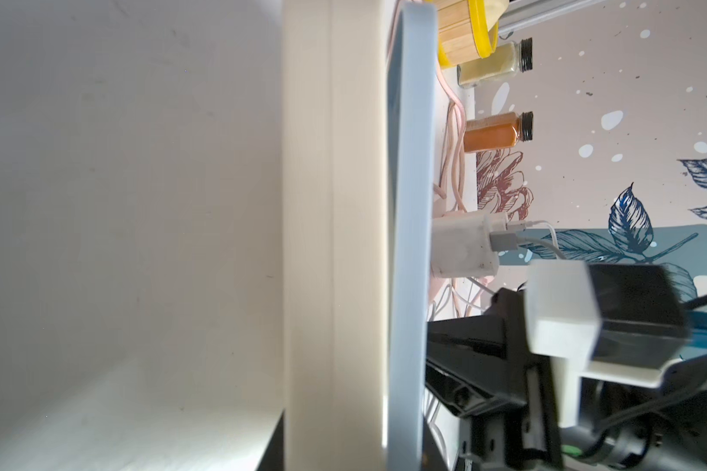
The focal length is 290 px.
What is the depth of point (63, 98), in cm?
8.4
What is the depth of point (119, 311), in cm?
9.6
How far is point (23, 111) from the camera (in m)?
0.08
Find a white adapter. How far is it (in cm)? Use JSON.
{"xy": [464, 257], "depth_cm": 26.3}
